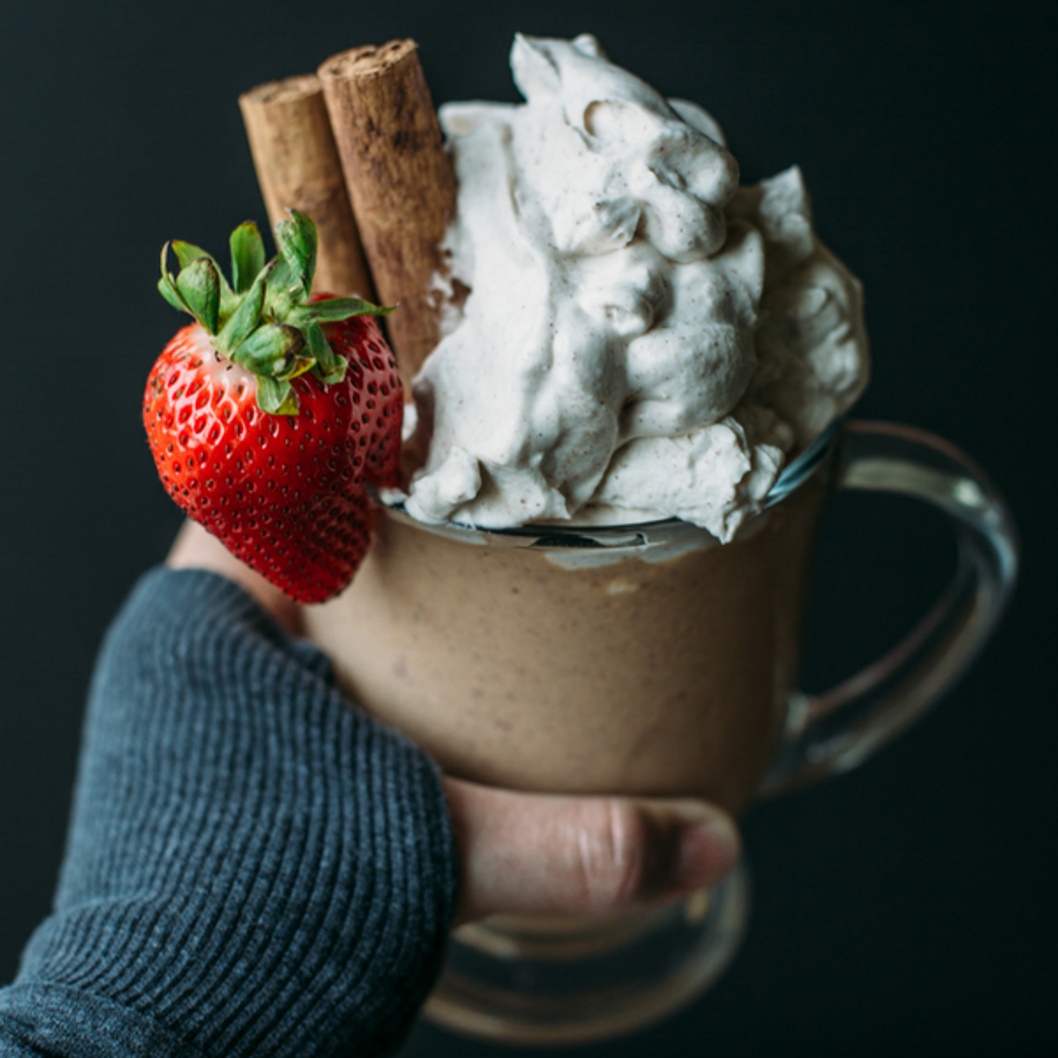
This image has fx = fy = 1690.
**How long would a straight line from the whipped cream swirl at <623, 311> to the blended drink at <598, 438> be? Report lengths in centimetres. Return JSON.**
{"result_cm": 2.1}

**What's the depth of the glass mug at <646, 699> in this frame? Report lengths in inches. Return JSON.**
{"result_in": 12.2}

